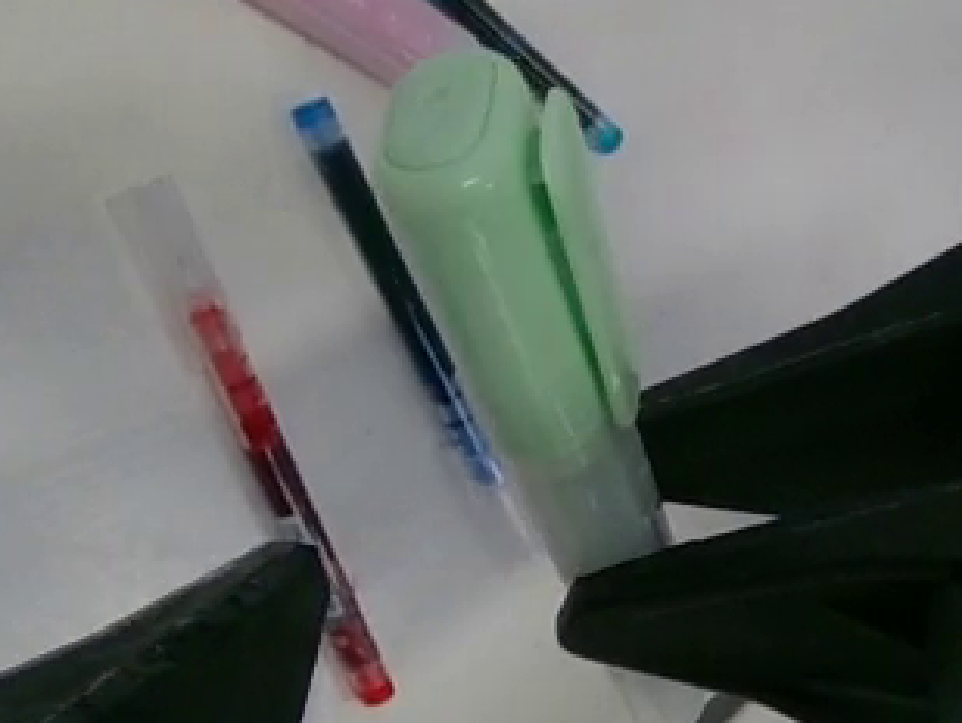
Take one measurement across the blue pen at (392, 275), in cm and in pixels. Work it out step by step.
Actual size ≈ 11.4 cm
Endpoints: (306, 102), (497, 484)
Size in the image = √((497 − 306)² + (484 − 102)²) = 427 px
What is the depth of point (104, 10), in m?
0.261
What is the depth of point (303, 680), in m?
0.147
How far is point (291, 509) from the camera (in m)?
0.298
